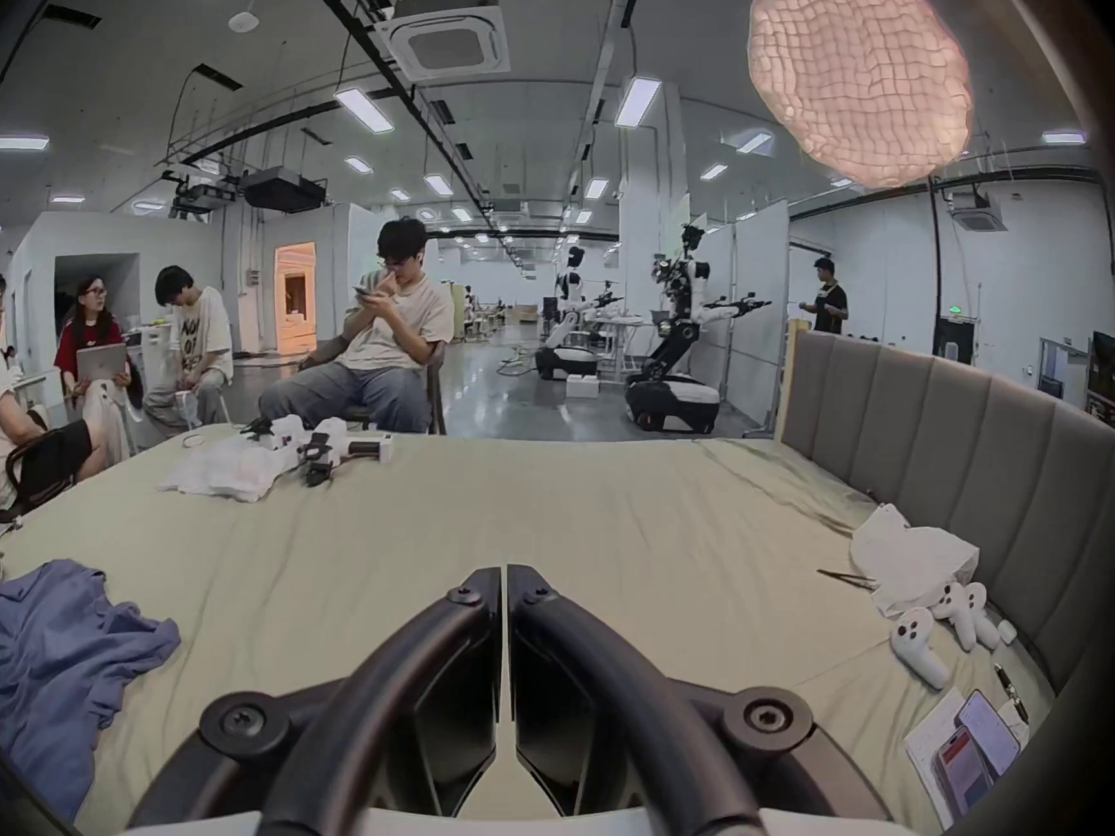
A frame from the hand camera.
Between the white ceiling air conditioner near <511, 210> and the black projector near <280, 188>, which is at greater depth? white ceiling air conditioner
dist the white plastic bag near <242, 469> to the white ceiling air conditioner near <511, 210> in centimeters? 781.3
